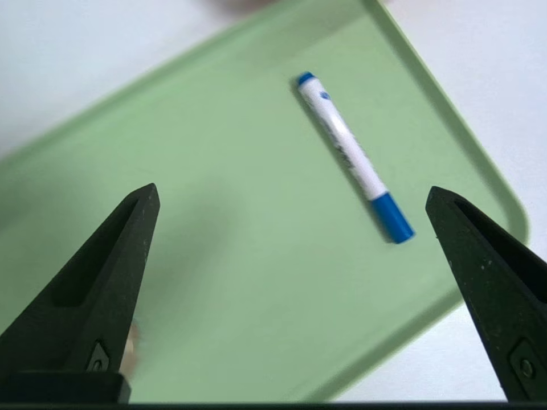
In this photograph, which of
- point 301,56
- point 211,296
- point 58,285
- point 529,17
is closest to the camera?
point 58,285

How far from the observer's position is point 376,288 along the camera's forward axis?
0.279 meters

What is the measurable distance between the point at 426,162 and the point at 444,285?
0.316 ft

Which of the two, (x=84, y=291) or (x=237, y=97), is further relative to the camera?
(x=237, y=97)

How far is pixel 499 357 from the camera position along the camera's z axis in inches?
3.47

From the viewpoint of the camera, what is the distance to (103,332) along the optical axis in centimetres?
7.7

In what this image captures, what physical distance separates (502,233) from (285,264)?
0.619 ft

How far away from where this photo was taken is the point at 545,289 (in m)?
0.082

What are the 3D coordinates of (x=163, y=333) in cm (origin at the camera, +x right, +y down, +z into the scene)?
(-7.9, 9.3, 26.0)

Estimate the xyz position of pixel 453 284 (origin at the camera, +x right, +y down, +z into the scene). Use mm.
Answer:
(138, 61, 284)

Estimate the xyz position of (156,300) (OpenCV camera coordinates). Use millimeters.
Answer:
(-85, 69, 263)

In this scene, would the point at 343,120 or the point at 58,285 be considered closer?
the point at 58,285

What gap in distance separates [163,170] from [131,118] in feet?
0.155

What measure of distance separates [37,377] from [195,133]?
23.8 centimetres

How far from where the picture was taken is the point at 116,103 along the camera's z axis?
27.3 centimetres

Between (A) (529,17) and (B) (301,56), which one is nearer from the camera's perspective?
(B) (301,56)

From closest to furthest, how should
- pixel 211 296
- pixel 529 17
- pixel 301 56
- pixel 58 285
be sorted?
pixel 58 285, pixel 211 296, pixel 301 56, pixel 529 17

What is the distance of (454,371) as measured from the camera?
0.278m

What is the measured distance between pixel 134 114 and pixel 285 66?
12.3cm

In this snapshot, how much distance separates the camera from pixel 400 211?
275mm

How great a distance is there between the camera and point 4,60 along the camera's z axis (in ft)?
0.914

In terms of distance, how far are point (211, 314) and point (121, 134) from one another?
0.150 m

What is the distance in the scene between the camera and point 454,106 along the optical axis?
11.95 inches
